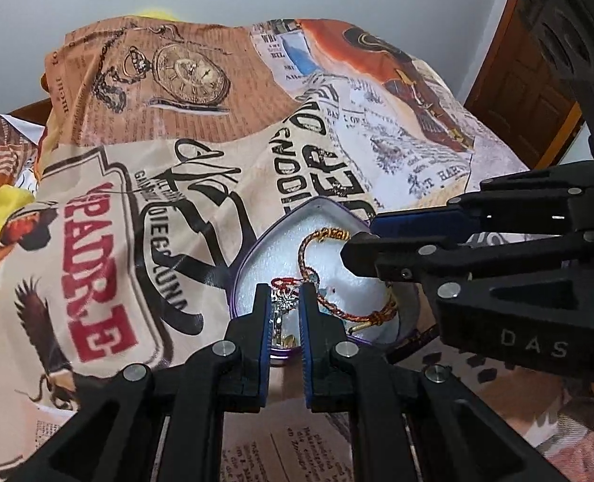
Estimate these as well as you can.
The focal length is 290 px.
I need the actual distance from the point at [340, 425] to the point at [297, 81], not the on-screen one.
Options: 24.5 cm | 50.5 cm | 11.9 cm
50.5 cm

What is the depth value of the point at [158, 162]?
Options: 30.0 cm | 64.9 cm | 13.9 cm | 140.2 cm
30.0 cm

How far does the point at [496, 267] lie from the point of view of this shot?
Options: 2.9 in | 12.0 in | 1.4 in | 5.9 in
2.9 in

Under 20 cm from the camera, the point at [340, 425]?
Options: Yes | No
Yes

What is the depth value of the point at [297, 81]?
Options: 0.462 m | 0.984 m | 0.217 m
0.462 m

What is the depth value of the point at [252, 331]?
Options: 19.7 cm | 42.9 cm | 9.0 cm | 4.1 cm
9.0 cm

